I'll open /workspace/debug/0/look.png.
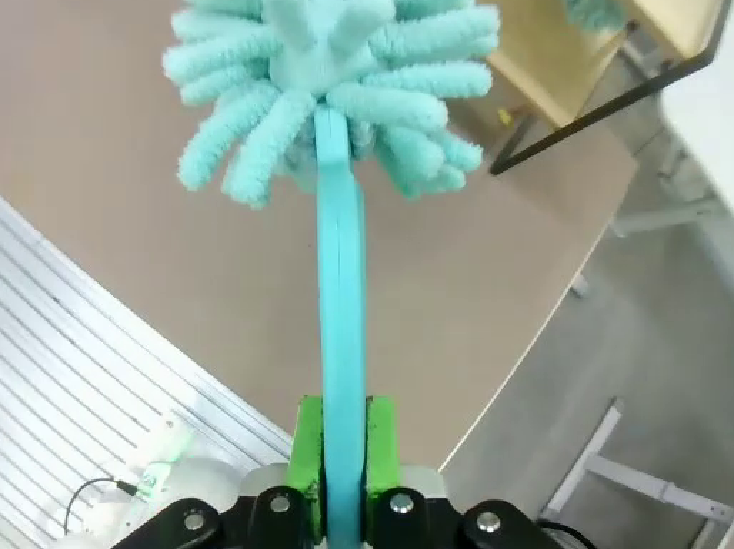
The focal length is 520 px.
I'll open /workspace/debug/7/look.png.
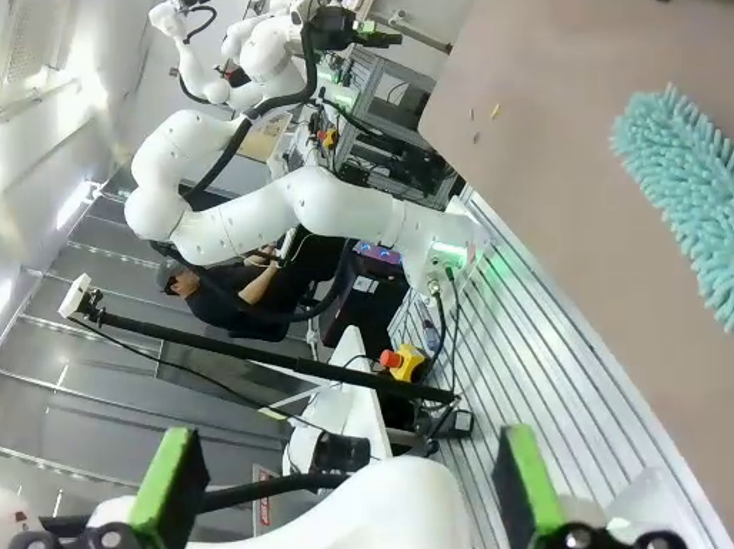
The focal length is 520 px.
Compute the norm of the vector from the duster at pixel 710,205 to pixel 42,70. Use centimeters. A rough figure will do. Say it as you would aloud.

Three hundred ninety-three centimetres.

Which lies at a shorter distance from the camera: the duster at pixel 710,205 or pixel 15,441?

The duster at pixel 710,205.

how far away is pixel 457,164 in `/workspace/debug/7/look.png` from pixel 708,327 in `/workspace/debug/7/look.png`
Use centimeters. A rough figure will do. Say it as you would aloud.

Sixty-three centimetres.

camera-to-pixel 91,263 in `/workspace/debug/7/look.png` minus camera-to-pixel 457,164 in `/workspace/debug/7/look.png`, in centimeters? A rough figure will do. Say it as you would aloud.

Three hundred thirty-one centimetres.

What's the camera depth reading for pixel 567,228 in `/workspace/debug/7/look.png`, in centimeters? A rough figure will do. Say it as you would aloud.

Sixty-three centimetres.

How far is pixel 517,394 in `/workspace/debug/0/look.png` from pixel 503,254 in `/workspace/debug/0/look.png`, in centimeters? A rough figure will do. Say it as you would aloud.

One hundred five centimetres.

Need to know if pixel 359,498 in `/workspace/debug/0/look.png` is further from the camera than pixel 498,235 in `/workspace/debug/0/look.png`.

No.

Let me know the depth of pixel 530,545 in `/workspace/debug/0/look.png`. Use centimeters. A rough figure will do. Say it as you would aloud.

Nine centimetres.

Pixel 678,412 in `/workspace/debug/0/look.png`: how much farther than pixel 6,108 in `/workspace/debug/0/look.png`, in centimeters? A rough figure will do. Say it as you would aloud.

One hundred twenty-two centimetres.

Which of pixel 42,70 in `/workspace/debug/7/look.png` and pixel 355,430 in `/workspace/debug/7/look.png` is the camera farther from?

Pixel 42,70 in `/workspace/debug/7/look.png`.

